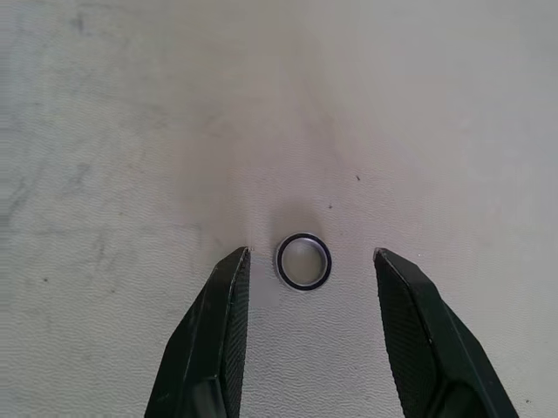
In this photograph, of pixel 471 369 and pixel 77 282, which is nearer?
pixel 471 369

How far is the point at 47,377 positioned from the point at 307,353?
73mm

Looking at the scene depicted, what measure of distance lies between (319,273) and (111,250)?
66 millimetres

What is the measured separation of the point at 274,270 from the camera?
0.112m

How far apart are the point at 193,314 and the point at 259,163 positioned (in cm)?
6.4

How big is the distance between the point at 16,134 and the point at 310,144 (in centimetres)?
10.0

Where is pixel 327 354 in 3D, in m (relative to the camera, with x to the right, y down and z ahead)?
(0.016, 0.045, 0.105)

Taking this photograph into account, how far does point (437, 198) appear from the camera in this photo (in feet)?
0.443

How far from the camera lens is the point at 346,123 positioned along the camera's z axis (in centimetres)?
13.5

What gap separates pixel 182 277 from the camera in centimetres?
10.8

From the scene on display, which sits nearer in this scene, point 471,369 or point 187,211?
point 471,369

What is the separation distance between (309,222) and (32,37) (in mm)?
119

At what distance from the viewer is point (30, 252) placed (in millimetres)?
101

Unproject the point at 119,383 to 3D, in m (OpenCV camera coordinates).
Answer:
(-0.044, 0.050, 0.095)

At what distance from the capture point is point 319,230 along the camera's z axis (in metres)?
0.120

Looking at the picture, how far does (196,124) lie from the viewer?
12.3 cm

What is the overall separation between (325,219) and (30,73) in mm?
114

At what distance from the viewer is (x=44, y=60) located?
0.119 metres

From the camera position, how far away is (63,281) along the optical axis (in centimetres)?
10.1

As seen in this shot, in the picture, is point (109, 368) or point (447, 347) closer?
point (447, 347)

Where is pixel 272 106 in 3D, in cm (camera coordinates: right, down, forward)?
(-0.1, -3.8, 13.1)
